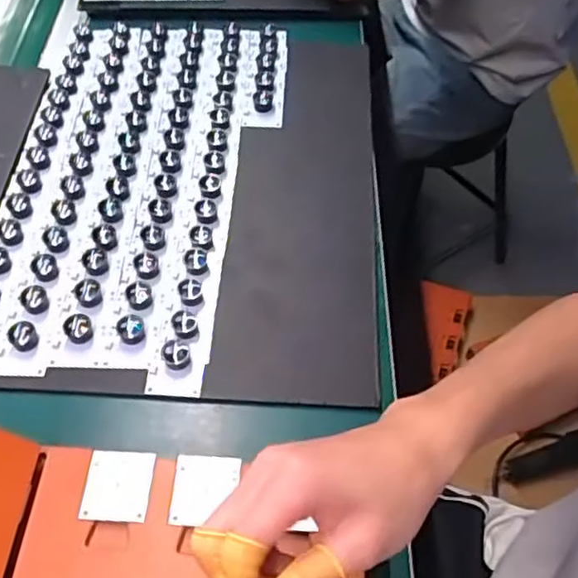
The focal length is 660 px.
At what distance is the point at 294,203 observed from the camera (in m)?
0.659

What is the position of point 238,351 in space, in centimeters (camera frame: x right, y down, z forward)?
(-4.2, 5.2, 55.4)

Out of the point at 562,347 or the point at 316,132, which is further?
the point at 316,132

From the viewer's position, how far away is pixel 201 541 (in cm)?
30.5

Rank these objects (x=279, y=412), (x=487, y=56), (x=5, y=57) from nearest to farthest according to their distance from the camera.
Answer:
(x=279, y=412) → (x=5, y=57) → (x=487, y=56)

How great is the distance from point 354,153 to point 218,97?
6.45 inches

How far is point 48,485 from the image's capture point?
0.453 metres

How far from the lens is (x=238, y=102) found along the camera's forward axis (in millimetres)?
721

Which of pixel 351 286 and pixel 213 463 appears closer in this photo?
pixel 213 463

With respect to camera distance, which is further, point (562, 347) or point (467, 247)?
point (467, 247)

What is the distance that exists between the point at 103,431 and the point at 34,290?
0.459 ft

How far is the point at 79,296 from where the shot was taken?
1.849ft

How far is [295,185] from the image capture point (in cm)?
67.3

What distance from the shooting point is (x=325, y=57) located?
774mm

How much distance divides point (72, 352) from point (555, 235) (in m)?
1.179

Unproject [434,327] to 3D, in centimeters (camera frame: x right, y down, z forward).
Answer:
(24.3, 6.4, 110.3)

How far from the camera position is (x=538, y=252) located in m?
1.434

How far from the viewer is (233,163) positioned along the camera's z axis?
0.670m

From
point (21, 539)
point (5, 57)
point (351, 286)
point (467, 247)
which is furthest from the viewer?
point (467, 247)

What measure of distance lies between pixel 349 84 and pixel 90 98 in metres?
0.288

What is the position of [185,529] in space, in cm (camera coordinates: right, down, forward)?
(-6.8, 15.9, 43.7)

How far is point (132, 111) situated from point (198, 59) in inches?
4.61
